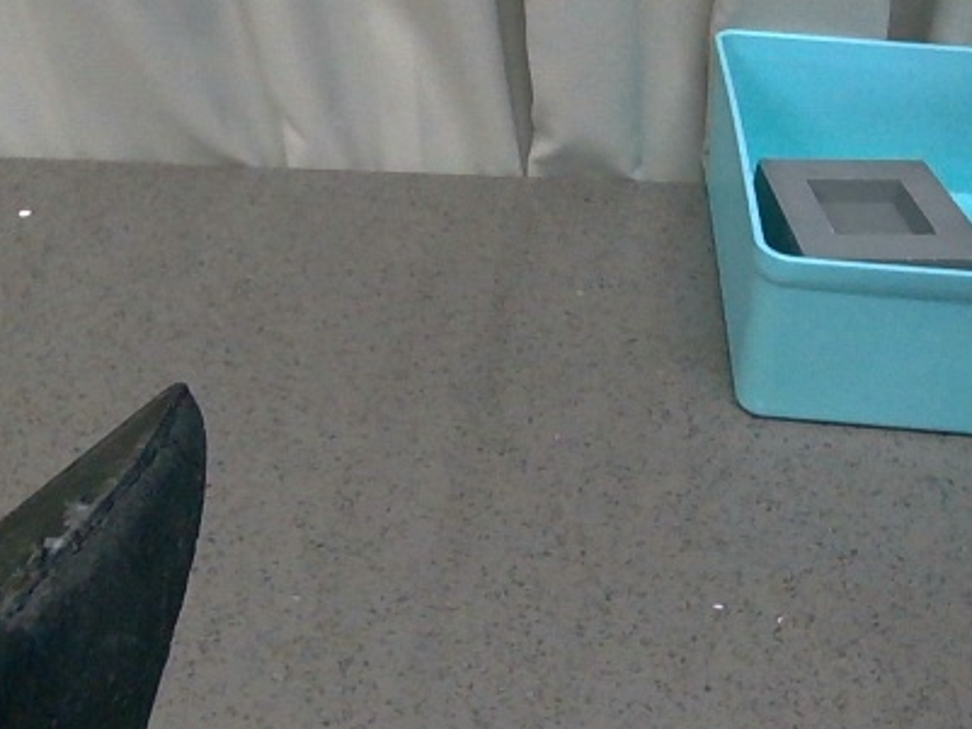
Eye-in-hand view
The camera is separated from the square-recess cube near (x=832, y=209) by 49.3 centimeters.
Along the camera's viewing axis, the box near (x=854, y=342) is 43.2 centimeters out.
Measured left/right from the fingertips, the box near (x=854, y=342) sits 14.7 centimeters to the right.
